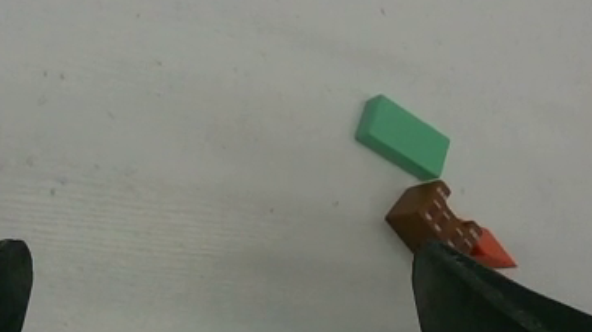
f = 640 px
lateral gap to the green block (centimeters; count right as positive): 11
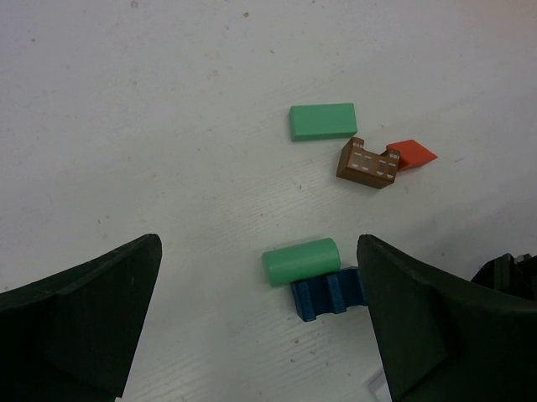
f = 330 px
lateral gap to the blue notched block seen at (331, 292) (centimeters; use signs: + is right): 5
